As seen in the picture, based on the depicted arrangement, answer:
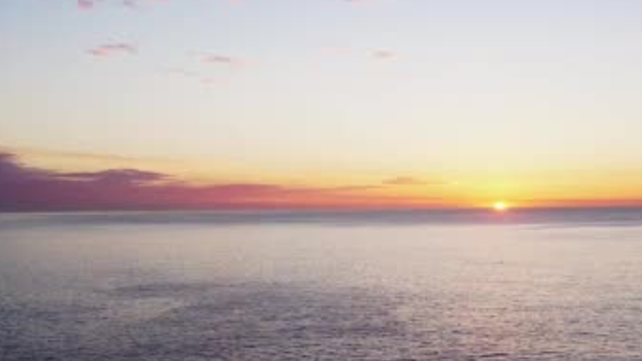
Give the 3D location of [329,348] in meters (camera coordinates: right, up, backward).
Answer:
(0.72, -13.39, -53.04)

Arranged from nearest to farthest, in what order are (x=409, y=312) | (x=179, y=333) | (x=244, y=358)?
(x=244, y=358) → (x=179, y=333) → (x=409, y=312)

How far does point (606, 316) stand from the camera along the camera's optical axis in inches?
2619

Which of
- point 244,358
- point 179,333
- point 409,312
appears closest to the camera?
point 244,358

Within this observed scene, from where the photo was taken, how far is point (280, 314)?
228 ft

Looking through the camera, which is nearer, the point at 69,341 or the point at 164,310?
the point at 69,341

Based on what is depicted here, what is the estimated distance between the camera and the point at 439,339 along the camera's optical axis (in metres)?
57.3

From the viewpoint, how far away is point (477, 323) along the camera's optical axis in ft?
211

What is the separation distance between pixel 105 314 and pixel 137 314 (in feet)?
10.5

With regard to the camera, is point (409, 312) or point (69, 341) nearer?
point (69, 341)

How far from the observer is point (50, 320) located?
65186mm

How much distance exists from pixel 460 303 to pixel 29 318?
46400mm

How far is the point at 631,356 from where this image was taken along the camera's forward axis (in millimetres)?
49614

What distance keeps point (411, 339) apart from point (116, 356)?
78.5 ft

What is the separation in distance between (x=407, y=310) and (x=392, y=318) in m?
5.74

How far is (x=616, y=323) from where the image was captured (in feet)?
205

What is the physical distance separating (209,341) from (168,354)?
544 cm

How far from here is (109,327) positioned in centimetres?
6175

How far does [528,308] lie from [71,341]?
4693cm

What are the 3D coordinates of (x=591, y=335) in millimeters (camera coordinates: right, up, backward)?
(23668, -13579, -57395)

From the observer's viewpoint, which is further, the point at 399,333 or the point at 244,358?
the point at 399,333

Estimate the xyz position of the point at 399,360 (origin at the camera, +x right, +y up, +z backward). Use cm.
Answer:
(588, -1337, -4937)

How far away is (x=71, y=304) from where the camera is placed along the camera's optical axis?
2966 inches
